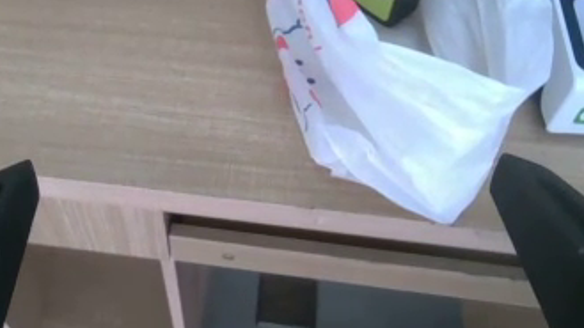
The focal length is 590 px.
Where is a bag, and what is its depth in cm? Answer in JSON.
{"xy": [387, 50], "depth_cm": 34.3}
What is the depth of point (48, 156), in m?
0.448
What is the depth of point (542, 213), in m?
0.110
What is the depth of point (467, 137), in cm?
34.8
